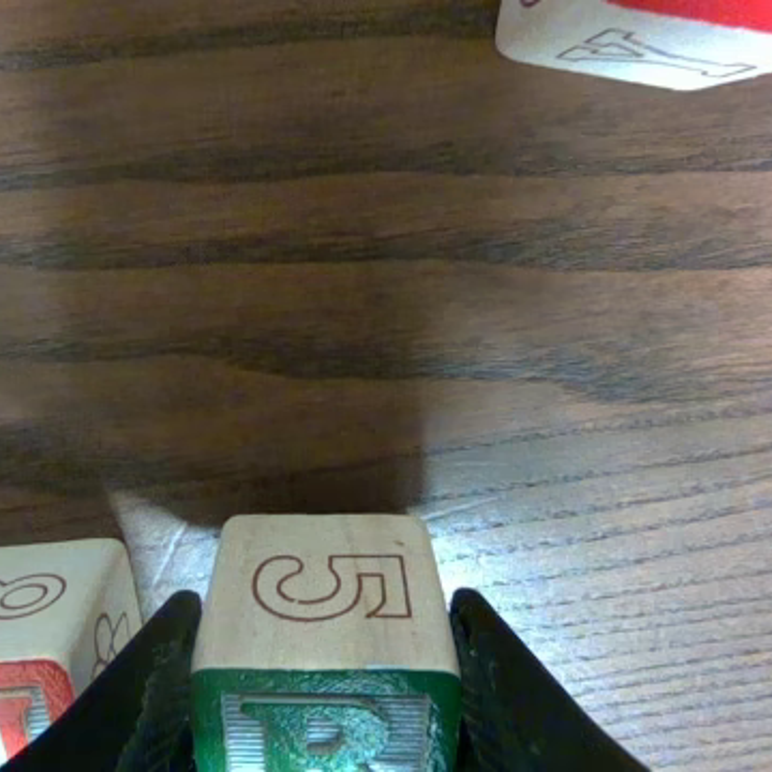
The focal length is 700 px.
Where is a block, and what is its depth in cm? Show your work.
Position in the image: (322, 652)
Endpoints: (196, 643), (453, 643)
Size in pixels = 453 - 196 = 257 px
Real size ~ 2.9 cm
Depth = focal length * real size / size in pixels = 700 * 2.9 / 257 = 7.9 cm
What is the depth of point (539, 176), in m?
0.098
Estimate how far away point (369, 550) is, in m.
0.093
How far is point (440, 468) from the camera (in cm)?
11.0
